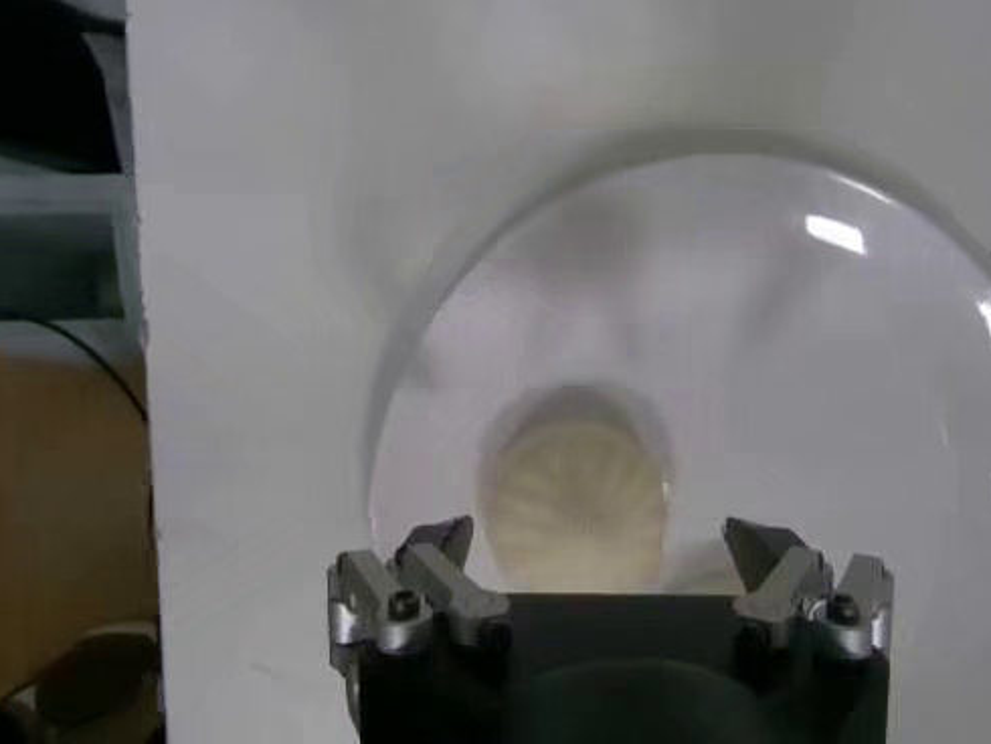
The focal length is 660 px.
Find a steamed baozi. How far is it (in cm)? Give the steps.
Pixel: (579, 496)
Endpoints: (484, 506), (666, 506)
Apparent span = 666 − 484 = 182 px
True span ≈ 8.1 cm
Depth = focal length × true span ÷ apparent span = 660 × 8.1 ÷ 182 = 29.4 cm
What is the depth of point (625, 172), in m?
0.28
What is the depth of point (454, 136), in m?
0.30
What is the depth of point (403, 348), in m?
0.30
